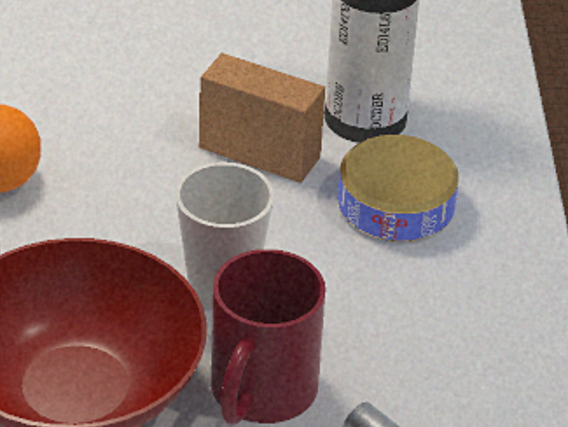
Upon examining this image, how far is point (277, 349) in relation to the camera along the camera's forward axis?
1239 mm

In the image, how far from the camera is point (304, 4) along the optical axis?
1.628m

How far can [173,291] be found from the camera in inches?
51.51

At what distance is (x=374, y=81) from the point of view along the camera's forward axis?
145.8 cm

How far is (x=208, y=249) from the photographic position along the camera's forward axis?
1.312 meters

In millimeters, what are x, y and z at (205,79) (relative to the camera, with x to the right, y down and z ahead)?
(-57, -97, 1440)

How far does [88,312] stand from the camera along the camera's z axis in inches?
52.47

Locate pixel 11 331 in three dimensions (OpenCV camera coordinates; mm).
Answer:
(-180, 78, 1315)

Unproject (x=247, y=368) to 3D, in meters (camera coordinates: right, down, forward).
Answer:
(-0.023, 0.097, 1.253)

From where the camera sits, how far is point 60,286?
1.331m

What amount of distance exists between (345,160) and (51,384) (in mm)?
280

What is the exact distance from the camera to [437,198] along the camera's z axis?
4.600ft

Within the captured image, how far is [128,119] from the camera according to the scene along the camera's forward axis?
1.507 metres
